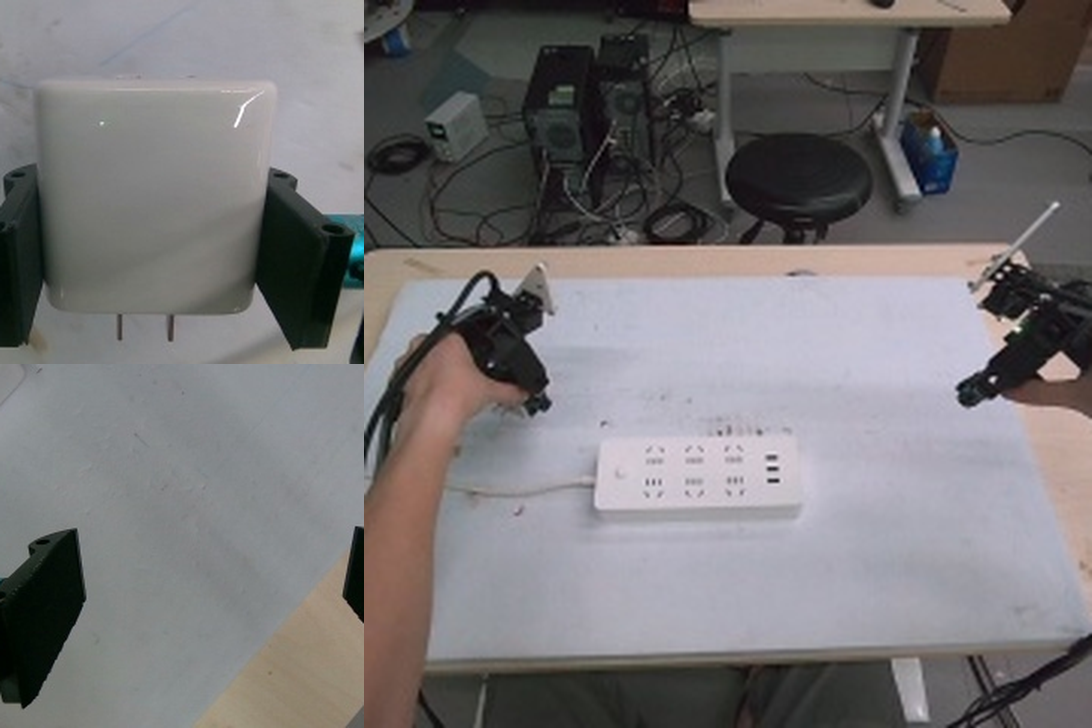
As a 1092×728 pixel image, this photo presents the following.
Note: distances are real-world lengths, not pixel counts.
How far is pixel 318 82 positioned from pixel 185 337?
106mm

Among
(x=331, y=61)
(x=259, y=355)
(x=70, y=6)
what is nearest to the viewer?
(x=70, y=6)

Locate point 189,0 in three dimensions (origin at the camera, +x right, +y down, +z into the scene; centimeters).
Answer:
(0.2, -5.7, 12.9)

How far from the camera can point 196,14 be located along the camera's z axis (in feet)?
0.427

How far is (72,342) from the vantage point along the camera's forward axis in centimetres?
15.4

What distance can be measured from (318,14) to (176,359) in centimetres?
13.6

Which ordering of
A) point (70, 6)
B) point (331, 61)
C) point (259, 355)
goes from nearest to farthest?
point (70, 6)
point (331, 61)
point (259, 355)

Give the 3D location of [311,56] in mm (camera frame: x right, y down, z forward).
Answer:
(41, -41, 141)

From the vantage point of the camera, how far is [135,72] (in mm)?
131

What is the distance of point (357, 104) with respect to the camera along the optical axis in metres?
0.149

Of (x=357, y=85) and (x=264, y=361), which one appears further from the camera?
(x=264, y=361)

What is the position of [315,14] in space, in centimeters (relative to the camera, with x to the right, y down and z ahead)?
(4.1, -5.4, 13.8)

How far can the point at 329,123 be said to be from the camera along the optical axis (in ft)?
0.486

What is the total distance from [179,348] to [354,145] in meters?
0.100

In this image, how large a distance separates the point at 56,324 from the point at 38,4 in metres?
0.116

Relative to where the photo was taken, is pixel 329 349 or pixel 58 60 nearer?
pixel 58 60

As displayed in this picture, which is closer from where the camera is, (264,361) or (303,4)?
(303,4)

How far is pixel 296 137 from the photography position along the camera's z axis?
147mm

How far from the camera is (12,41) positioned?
121 millimetres

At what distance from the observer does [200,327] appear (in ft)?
0.529

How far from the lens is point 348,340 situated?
174 millimetres
